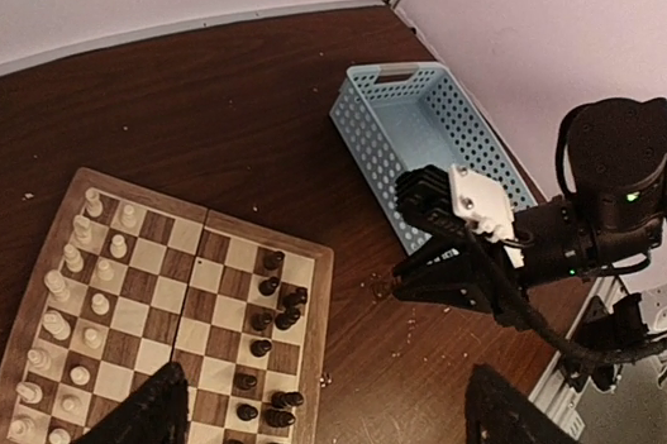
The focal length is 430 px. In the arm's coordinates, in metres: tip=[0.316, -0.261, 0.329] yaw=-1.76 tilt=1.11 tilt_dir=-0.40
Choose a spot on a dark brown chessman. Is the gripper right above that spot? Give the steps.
Dark brown chessman: pixel (260, 345)
Going straight down, the gripper lands at: (188, 418)
Offset right in the picture ≈ 0.053 m
Offset up in the picture ≈ 0.072 m
Picture right, in the arm's axes = (cos(yaw), sin(yaw)) = (cos(-1.76), sin(-1.76)) = (-0.188, -0.982)
Picture up, in the arm's axes = (-sin(yaw), cos(yaw)) = (0.982, -0.188)
Move = offset right · picture right + offset up · picture up = 0.053 · (-0.188, -0.982) + 0.072 · (0.982, -0.188) = (0.061, -0.066) m
New position = tip + move = (0.316, -0.261) + (0.061, -0.066) = (0.377, -0.327) m
Length of the move = √(0.061² + (-0.066)²) = 0.090 m
Lined up (within 0.02 m)? 0.090 ≥ 0.02, so no
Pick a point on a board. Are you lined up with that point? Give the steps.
Board: pixel (181, 294)
Going straight down, the gripper lands at: (188, 418)
Offset right in the picture ≈ -0.022 m
Offset up in the picture ≈ 0.112 m
Picture right, in the arm's axes = (cos(yaw), sin(yaw)) = (cos(-1.76), sin(-1.76)) = (-0.188, -0.982)
Picture up, in the arm's axes = (-sin(yaw), cos(yaw)) = (0.982, -0.188)
Move = offset right · picture right + offset up · picture up = -0.022 · (-0.188, -0.982) + 0.112 · (0.982, -0.188) = (0.114, 0.001) m
New position = tip + move = (0.316, -0.261) + (0.114, 0.001) = (0.430, -0.260) m
Length of the move = √(0.114² + 0.001²) = 0.114 m
Lined up (within 0.02 m)? 0.114 ≥ 0.02, so no
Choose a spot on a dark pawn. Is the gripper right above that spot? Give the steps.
Dark pawn: pixel (268, 285)
Going straight down, the gripper lands at: (188, 418)
Offset right in the picture ≈ 0.057 m
Offset up in the picture ≈ 0.133 m
Picture right, in the arm's axes = (cos(yaw), sin(yaw)) = (cos(-1.76), sin(-1.76)) = (-0.188, -0.982)
Picture up, in the arm's axes = (-sin(yaw), cos(yaw)) = (0.982, -0.188)
Move = offset right · picture right + offset up · picture up = 0.057 · (-0.188, -0.982) + 0.133 · (0.982, -0.188) = (0.120, -0.081) m
New position = tip + move = (0.316, -0.261) + (0.120, -0.081) = (0.436, -0.342) m
Length of the move = √(0.120² + (-0.081)²) = 0.145 m
Lined up (within 0.02 m)? 0.145 ≥ 0.02, so no
